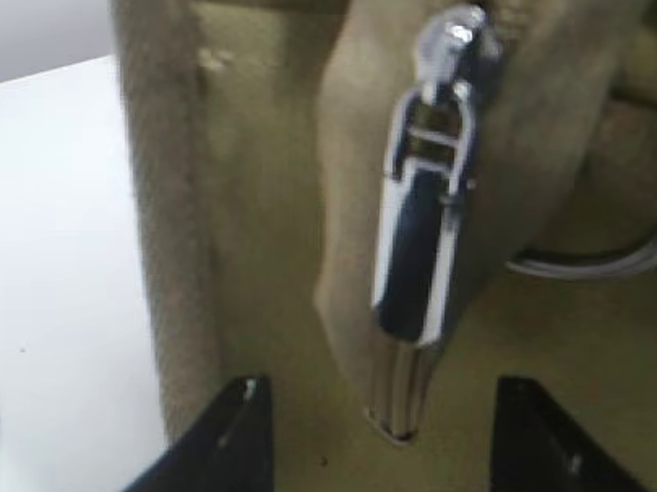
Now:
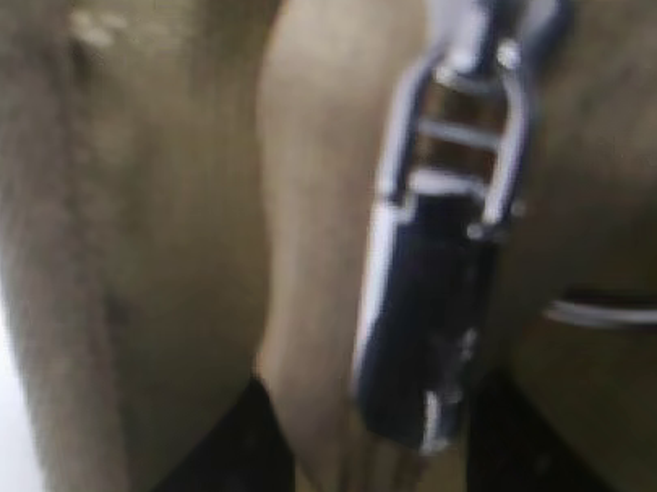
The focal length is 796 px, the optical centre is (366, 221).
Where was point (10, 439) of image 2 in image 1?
[120, 376]
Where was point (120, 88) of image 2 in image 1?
[228, 98]
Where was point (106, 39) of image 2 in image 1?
[219, 67]
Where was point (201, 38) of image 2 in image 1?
[284, 65]
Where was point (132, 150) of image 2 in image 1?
[233, 140]
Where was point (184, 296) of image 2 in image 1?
[264, 248]
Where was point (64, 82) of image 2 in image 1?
[191, 93]
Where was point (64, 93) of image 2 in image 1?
[190, 100]
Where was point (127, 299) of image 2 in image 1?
[224, 247]
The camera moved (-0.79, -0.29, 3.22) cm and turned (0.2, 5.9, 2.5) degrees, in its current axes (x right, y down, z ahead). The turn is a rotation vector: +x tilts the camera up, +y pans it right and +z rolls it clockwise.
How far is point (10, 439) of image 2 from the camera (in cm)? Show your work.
Match in image 1: (120, 376)
Lens distortion: small
With the camera's turn undone = (120, 376) rotated by (-0.2, -5.9, -2.5) degrees = (34, 398)
Shift in y = 398 - 439 = -41 px
Pixels from centre = 398 - 221 = 177 px
Depth = (focal length × move down - pixels from centre × move ahead) / shift = (796 × (-0.29) - 177 × 3.22) / (-41) = (-230.84 - 569.94) / (-41) = -800.78 / (-41) = 19.5 cm
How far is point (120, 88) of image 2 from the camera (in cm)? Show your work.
Match in image 1: (228, 98)
Lens distortion: small
With the camera's turn undone = (228, 98) rotated by (-0.2, -5.9, -2.5) degrees = (136, 106)
Shift in y = 106 - 88 = 18 px
Pixels from centre = 106 - 221 = -115 px
Depth = (focal length × move down - pixels from centre × move ahead) / shift = (796 × (-0.29) - (-115) × 3.22) / 18 = (-230.84 - (-370.3)) / 18 = 139.46 / 18 = 7.7 cm
